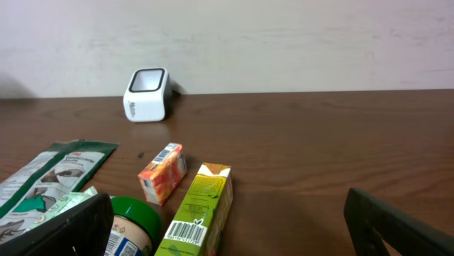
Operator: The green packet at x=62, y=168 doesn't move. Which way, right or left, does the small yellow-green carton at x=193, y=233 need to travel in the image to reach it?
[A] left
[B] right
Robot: A
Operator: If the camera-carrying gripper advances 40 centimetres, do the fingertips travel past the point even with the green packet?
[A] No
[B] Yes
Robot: B
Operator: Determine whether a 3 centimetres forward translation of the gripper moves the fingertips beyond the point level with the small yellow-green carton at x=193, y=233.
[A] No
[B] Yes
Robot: A
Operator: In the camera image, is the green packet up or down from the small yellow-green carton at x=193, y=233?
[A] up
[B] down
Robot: A
